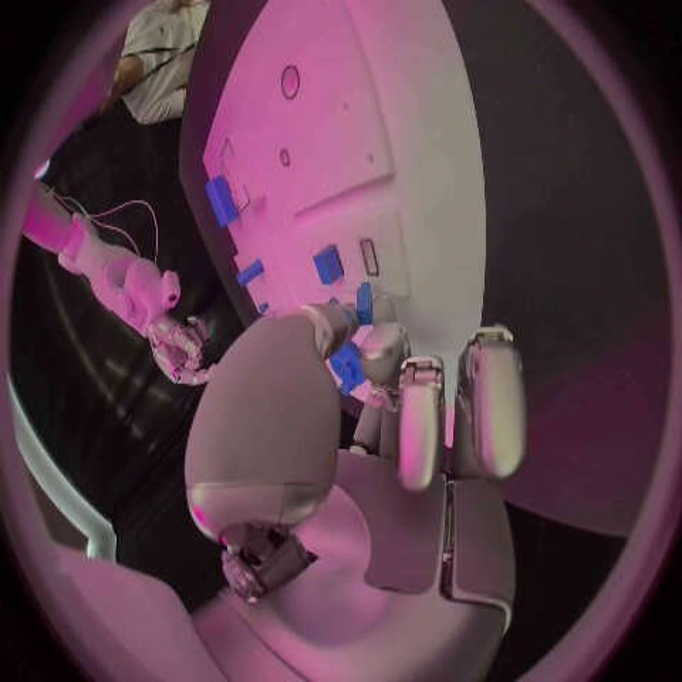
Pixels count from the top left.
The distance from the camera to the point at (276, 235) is 0.209 meters.
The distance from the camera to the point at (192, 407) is 0.927 meters.
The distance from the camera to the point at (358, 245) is 0.138 meters.
